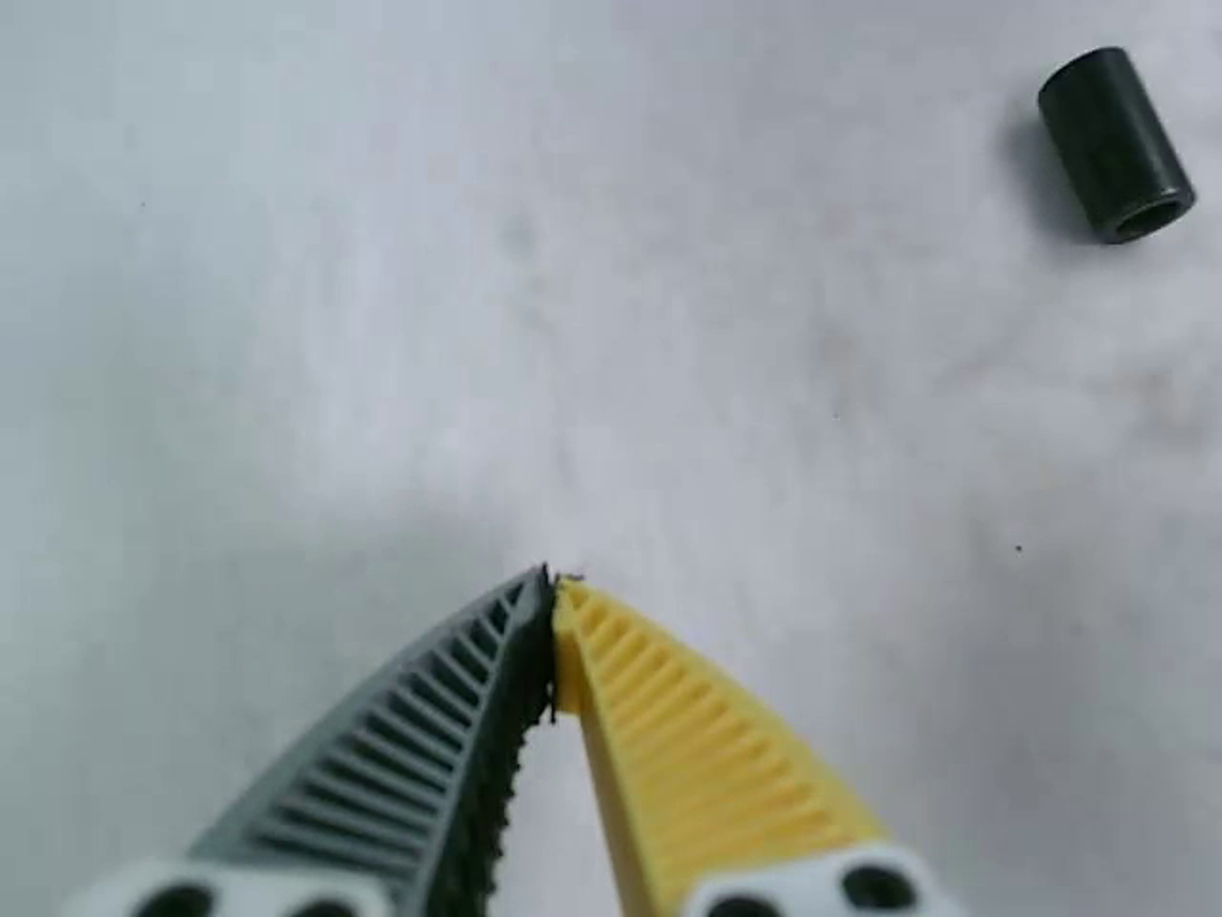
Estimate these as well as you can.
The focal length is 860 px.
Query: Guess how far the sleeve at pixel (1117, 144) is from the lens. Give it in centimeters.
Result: 16.7 cm
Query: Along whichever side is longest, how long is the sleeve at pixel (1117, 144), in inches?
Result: 1.5 in
